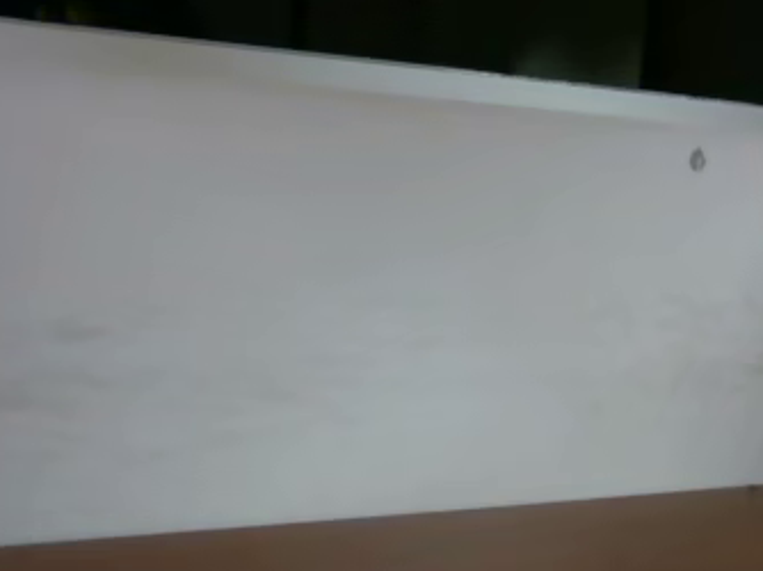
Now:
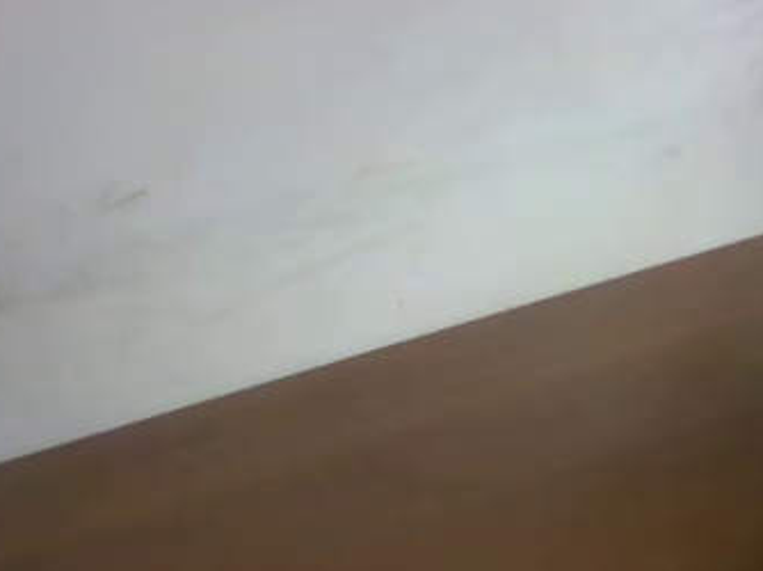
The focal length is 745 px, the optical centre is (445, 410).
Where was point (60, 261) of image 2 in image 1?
out of view
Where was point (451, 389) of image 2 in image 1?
out of view
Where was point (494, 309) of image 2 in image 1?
[406, 509]
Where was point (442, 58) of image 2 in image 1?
[412, 282]
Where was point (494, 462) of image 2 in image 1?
out of view
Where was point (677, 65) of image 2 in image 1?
[609, 336]
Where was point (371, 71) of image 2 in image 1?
[347, 278]
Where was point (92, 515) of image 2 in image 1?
out of view
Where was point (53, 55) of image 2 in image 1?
[61, 192]
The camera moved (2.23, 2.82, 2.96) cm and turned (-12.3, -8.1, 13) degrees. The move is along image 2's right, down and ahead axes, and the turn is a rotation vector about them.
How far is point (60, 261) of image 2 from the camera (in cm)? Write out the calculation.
In image 1: out of view, so can't triangulate
Estimated depth ≈ 55.0 cm
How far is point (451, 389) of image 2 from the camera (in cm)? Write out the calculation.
In image 1: out of view, so can't triangulate
Estimated depth ≈ 55.2 cm
